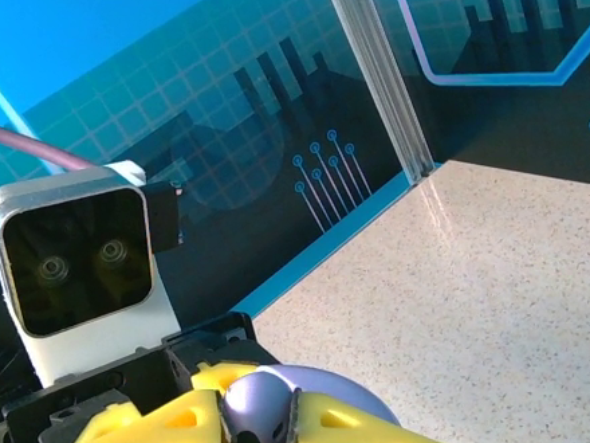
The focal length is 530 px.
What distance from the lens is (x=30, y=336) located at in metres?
0.15

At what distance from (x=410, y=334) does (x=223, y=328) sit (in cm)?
46.1

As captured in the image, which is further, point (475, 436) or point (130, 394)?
point (475, 436)

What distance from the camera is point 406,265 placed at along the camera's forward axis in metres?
0.73

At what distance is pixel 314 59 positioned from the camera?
821mm

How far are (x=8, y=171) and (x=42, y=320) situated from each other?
22.52 inches

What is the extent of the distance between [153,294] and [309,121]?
68.9 centimetres

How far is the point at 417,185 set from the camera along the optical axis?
878 millimetres

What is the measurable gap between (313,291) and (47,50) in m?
0.48

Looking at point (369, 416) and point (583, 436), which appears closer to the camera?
point (369, 416)

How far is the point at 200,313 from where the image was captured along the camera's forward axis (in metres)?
0.82

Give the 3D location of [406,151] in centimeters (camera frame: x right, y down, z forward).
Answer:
(19.3, -12.2, 93.1)

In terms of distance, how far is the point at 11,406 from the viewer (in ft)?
0.50

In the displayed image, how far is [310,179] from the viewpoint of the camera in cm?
86.7

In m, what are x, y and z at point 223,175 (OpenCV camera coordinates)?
(-0.109, -0.069, 0.787)

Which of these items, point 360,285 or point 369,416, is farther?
point 360,285

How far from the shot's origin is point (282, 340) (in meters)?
0.71

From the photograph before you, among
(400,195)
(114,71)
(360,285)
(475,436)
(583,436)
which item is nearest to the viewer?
(583,436)

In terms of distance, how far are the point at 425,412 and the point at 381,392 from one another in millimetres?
56

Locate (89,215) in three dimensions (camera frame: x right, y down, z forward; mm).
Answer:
(-59, -2, 146)

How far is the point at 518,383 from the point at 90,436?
0.47 meters

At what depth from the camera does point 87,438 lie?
0.13 metres

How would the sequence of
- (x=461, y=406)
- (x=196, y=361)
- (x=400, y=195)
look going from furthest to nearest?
(x=400, y=195)
(x=461, y=406)
(x=196, y=361)
